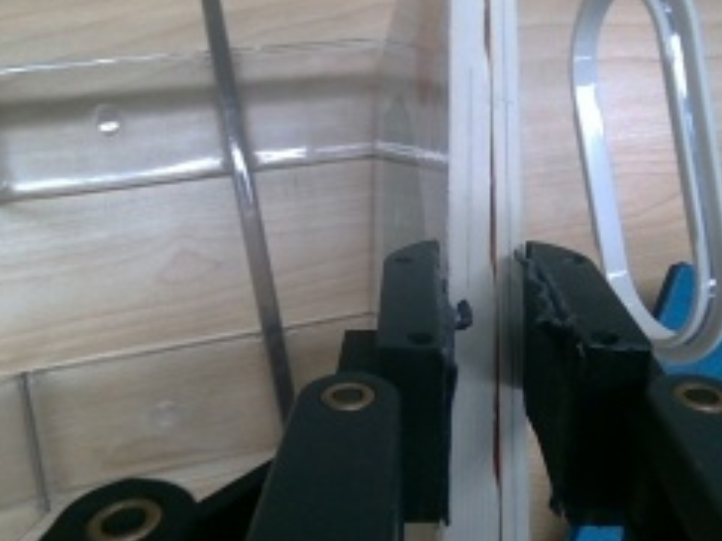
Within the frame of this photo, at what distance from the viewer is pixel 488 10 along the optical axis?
94 millimetres

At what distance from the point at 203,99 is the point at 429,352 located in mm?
176

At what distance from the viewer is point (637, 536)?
7.4cm

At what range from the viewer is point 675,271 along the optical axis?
0.751 ft

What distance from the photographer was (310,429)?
70mm

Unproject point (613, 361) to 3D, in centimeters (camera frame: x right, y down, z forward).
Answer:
(3.1, 1.1, 7.6)

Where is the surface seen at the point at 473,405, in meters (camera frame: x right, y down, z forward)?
(0.016, 0.019, 0.090)

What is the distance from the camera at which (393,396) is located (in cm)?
7.5

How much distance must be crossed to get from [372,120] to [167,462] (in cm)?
13.9

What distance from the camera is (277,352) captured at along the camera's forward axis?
0.751 ft

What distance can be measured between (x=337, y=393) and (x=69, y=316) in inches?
6.72

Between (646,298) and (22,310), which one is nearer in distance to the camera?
(22,310)

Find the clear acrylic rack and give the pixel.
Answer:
(87, 230)

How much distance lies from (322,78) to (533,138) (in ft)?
0.27

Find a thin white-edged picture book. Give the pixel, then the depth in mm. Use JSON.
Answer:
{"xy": [479, 156], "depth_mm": 92}

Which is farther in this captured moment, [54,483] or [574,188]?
[574,188]

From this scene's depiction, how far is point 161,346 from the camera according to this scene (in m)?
0.22

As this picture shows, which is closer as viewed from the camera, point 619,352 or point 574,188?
point 619,352

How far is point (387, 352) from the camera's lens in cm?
8.1
